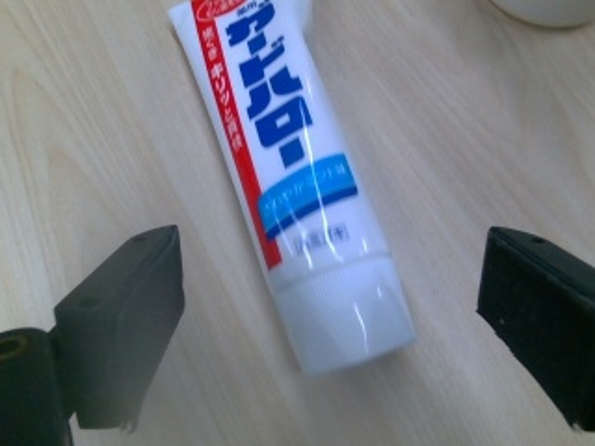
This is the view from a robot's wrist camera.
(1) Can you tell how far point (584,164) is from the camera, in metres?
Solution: 0.158m.
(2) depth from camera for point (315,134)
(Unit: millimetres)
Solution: 120mm.
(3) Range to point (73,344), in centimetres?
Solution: 6.2cm.
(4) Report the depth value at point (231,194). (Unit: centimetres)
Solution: 15.6cm.
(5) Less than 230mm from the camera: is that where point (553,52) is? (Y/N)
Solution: Y.
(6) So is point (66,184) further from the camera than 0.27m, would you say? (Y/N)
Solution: N.
